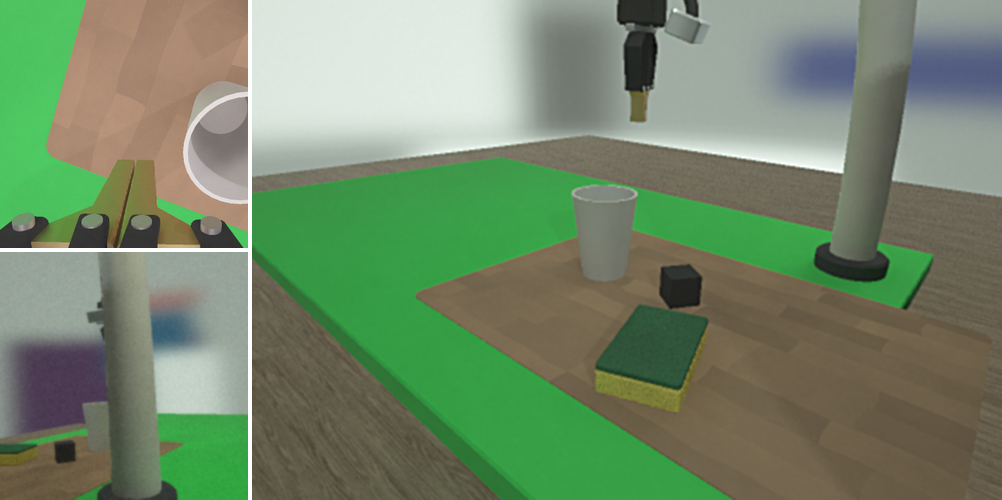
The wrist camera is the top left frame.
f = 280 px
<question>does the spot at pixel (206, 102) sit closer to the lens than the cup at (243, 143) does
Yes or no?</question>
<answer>Yes.</answer>
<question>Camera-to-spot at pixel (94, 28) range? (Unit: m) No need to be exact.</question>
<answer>0.26 m.</answer>
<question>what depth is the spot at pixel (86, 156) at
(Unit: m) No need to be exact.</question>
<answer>0.31 m.</answer>
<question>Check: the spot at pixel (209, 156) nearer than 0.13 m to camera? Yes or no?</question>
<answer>No.</answer>
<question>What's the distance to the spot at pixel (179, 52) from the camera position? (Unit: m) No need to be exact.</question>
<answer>0.26 m.</answer>
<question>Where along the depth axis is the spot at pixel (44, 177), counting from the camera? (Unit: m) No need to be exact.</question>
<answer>0.33 m.</answer>
